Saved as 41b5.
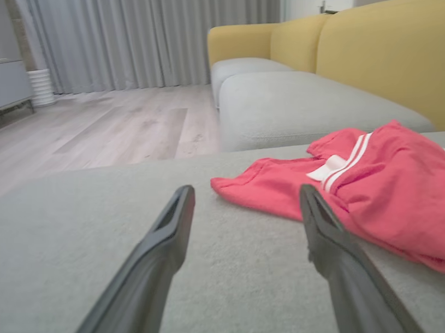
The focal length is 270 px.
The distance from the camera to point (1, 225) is 32.4 cm.
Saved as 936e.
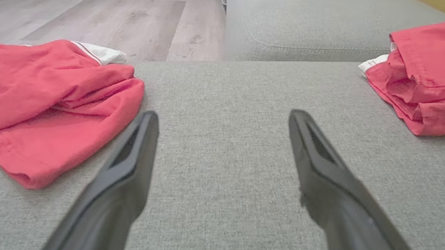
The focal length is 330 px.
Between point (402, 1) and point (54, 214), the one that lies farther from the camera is point (402, 1).
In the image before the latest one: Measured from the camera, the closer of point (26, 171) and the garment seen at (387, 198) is the garment seen at (387, 198).
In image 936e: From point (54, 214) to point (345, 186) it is 19.7 cm.
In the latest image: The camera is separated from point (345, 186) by 7.6 cm.
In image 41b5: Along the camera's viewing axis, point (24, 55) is 283.4 cm out.
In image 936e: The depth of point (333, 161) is 8.6 cm.
